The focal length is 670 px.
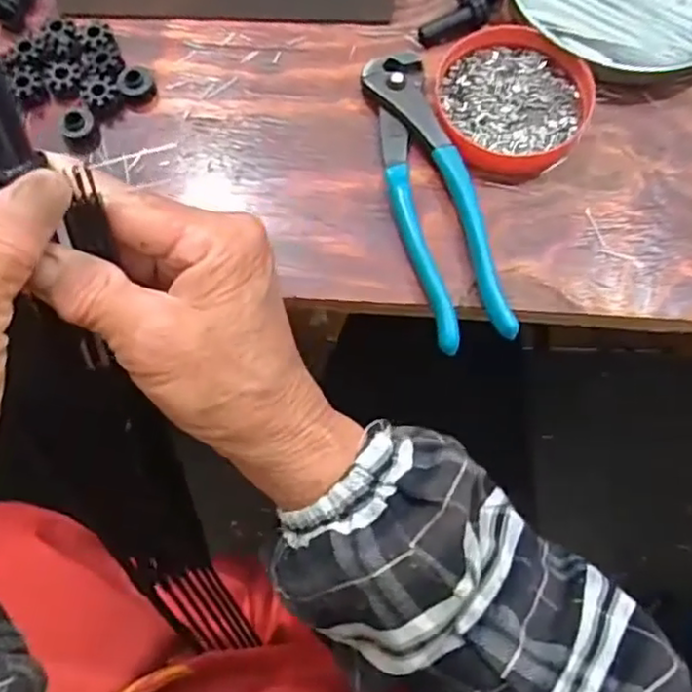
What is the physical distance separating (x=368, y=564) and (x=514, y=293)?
155 mm

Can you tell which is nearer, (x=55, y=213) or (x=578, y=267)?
(x=55, y=213)

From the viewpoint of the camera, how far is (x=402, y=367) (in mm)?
507

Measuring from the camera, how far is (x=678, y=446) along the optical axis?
1002mm

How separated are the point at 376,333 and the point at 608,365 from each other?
26.35 inches

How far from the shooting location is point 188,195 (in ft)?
1.131

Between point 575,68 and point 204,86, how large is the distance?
0.648ft

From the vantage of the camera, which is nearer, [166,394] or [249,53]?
[166,394]

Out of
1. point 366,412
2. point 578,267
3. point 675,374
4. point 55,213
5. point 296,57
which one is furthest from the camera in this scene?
point 675,374

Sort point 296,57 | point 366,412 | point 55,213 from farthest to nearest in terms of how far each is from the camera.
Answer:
point 366,412 > point 296,57 > point 55,213

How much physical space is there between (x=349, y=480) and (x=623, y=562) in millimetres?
917

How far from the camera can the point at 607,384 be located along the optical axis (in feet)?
3.442

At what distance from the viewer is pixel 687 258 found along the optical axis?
0.334 meters

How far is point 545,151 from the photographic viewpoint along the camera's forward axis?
345 mm

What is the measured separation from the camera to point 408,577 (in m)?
0.228

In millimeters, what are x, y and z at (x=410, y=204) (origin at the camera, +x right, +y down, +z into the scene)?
(32, -70, 332)

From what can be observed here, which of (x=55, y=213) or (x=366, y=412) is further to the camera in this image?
(x=366, y=412)

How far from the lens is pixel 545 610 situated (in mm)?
260

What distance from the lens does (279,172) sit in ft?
1.159

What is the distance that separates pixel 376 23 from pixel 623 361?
805 millimetres

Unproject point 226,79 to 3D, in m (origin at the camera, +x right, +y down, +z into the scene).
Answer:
(-0.066, -0.146, 0.367)

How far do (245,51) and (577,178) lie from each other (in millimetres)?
194

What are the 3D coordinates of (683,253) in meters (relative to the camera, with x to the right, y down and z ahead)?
(0.169, -0.046, 0.334)
